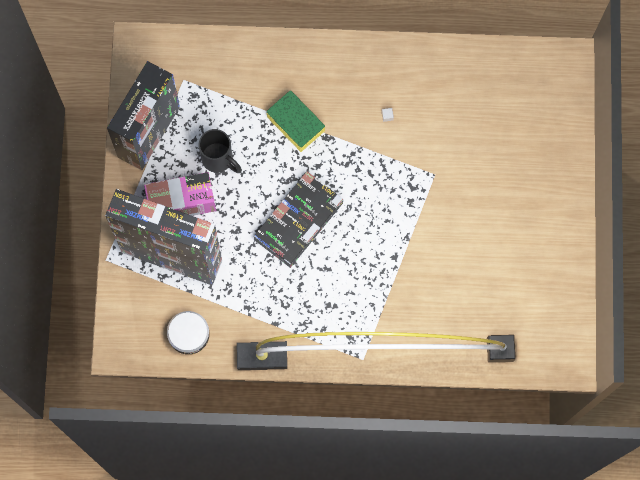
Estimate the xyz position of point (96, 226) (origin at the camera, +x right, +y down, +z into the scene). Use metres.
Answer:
(-0.551, -0.033, 4.156)

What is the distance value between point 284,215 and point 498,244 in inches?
17.60

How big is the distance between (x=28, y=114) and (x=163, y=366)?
2.230ft

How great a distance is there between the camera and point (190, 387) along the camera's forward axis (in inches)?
160.05

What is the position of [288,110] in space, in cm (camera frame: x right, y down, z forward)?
(-6.6, -26.9, 350.5)

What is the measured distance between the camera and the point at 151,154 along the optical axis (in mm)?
3515

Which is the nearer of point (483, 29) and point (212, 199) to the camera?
point (212, 199)

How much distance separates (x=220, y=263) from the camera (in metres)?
3.45

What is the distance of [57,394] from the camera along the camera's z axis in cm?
405.7

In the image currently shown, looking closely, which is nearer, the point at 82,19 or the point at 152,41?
the point at 152,41

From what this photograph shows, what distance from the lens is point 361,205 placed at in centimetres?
349.8

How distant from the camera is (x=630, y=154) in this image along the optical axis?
421.6cm

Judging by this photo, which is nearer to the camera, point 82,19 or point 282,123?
point 282,123

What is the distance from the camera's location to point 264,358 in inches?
133.24

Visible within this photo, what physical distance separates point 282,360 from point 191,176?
1.370 feet

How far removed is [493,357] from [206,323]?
582 millimetres

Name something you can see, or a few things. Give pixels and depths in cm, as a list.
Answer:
- mug (217, 152): 351.7 cm
- box (165, 237): 315.9 cm

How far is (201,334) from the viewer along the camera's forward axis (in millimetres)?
3397
